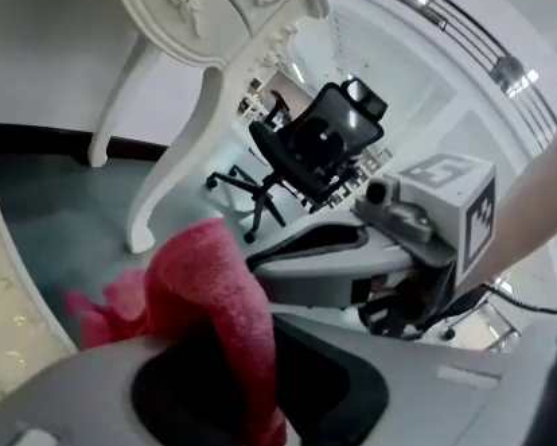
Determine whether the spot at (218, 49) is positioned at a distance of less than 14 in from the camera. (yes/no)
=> Yes
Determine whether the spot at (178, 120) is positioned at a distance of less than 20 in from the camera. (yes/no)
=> No
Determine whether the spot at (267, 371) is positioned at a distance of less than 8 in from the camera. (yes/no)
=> Yes
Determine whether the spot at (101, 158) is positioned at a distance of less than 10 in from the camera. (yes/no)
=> No
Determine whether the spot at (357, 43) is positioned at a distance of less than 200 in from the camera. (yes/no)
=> Yes
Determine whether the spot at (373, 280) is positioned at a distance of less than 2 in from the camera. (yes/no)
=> No
